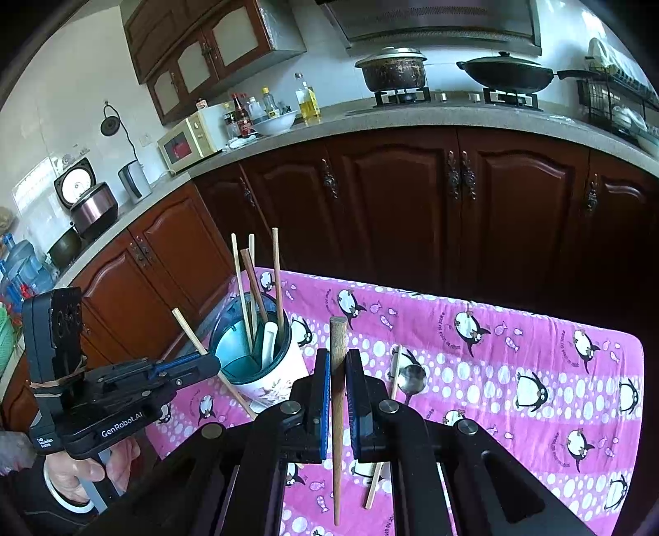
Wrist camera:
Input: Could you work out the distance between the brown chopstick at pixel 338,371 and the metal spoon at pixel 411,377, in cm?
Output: It's about 25.1 centimetres.
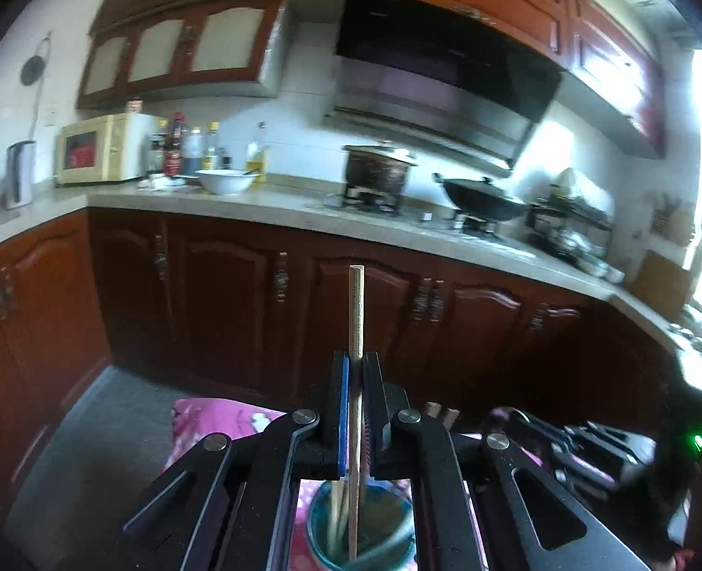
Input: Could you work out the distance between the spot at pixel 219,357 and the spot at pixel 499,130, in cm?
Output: It's about 143.5 centimetres.
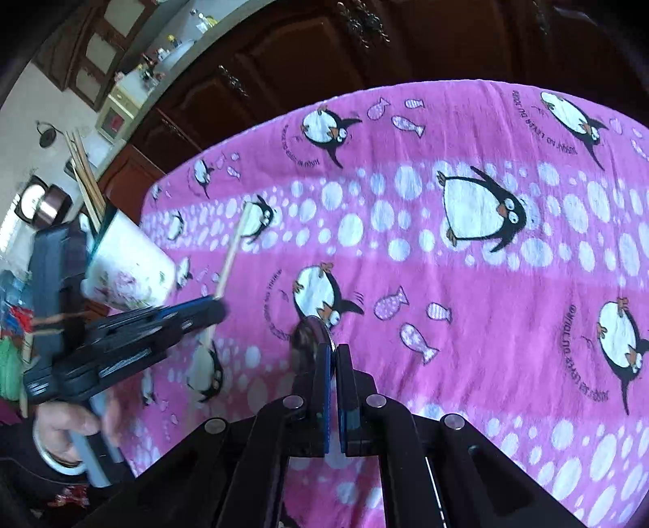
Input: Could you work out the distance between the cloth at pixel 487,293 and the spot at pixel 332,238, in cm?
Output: It's about 10.6 centimetres.
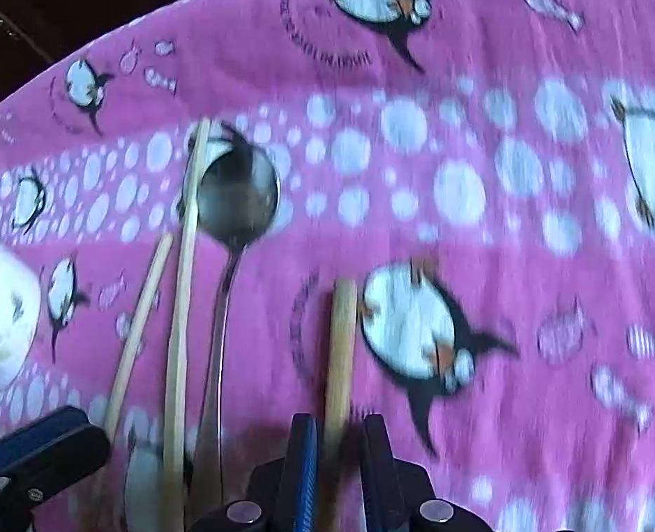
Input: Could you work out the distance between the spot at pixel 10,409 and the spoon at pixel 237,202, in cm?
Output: It's about 18.6 centimetres.
